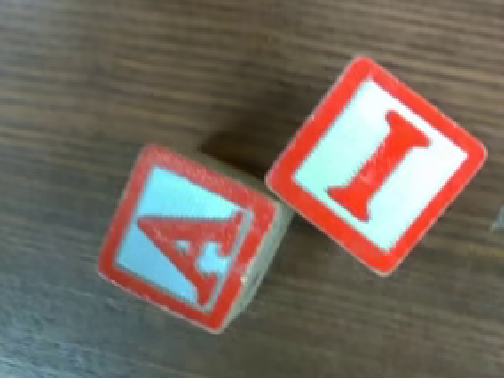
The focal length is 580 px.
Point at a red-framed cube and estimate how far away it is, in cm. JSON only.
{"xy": [380, 162], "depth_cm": 10.5}
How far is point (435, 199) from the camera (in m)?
0.103
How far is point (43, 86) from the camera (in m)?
0.146
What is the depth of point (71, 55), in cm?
14.4
